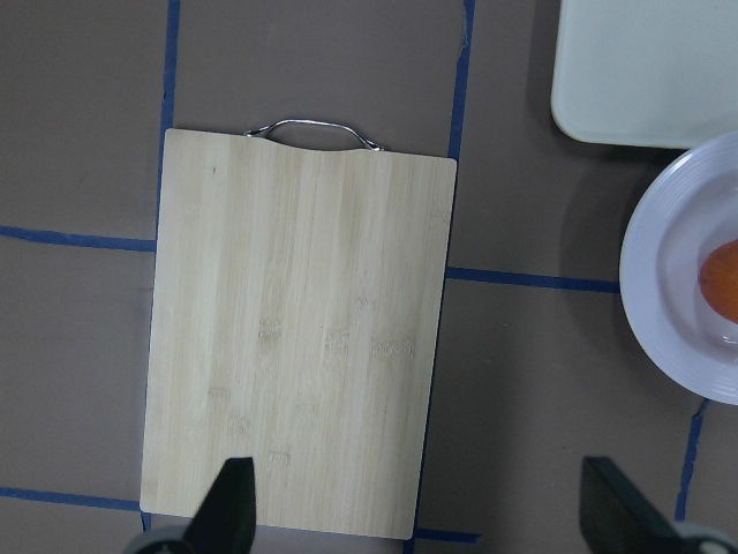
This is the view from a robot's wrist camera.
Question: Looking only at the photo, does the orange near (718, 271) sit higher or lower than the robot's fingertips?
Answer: higher

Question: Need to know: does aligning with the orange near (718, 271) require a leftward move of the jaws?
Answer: no

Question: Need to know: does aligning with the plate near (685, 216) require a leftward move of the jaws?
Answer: no

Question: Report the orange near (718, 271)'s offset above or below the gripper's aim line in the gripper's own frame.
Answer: 3.2 cm up

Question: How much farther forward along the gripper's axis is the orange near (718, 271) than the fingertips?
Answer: 28.3 cm

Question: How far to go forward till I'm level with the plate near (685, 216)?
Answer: 27.7 cm

